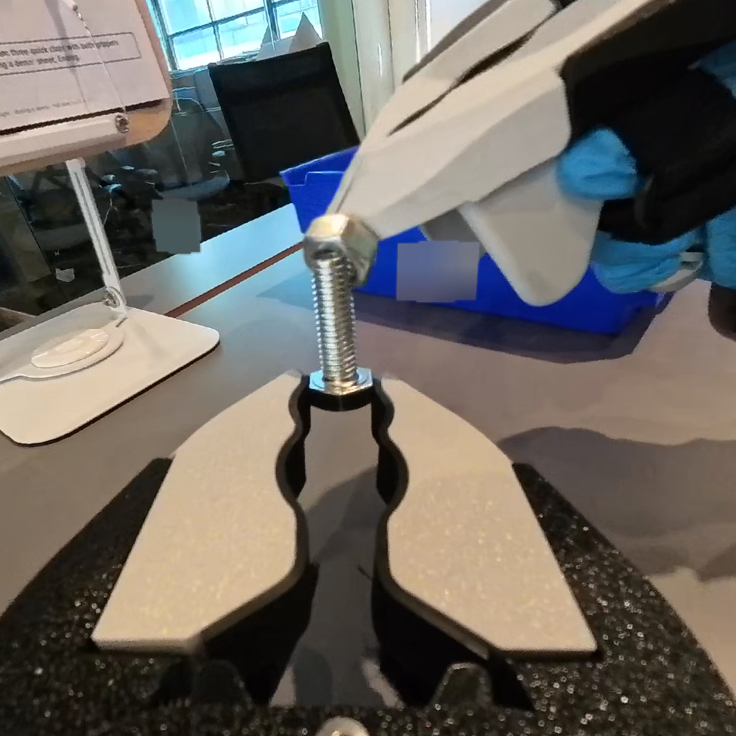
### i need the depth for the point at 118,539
2.9 in.

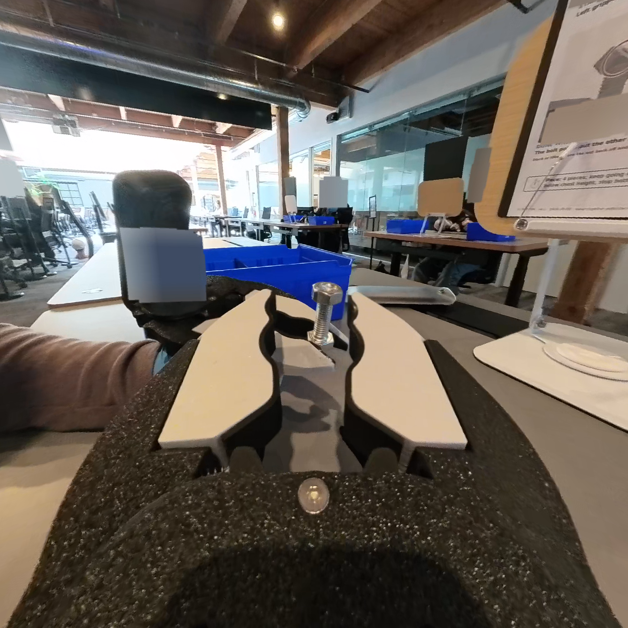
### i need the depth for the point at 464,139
62.5 in.

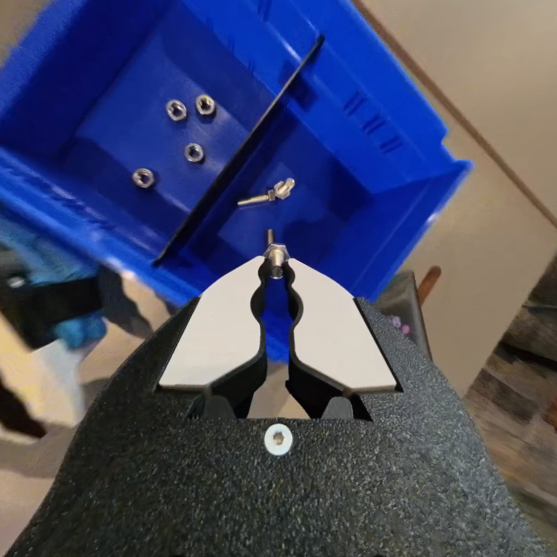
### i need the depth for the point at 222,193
9.2 in.

